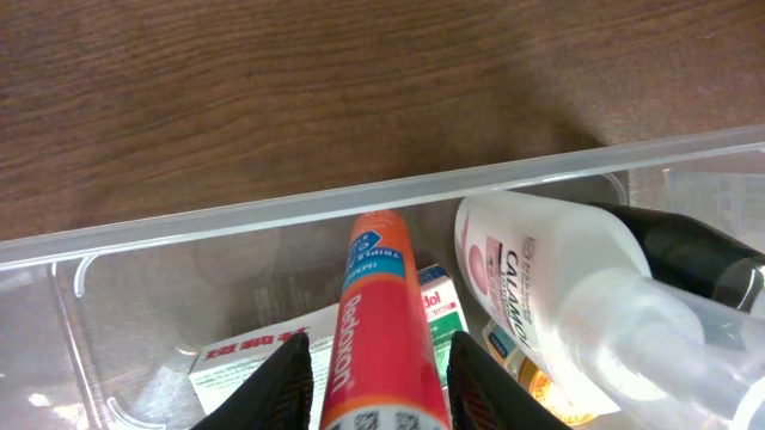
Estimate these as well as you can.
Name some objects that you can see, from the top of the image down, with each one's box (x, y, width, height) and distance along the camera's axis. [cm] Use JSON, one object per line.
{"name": "clear plastic bin", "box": [0, 127, 765, 303], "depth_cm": 19.1}
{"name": "white calamine lotion bottle", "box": [455, 191, 310, 238], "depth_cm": 9.7}
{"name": "black bottle", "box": [590, 203, 175, 110], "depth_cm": 13.5}

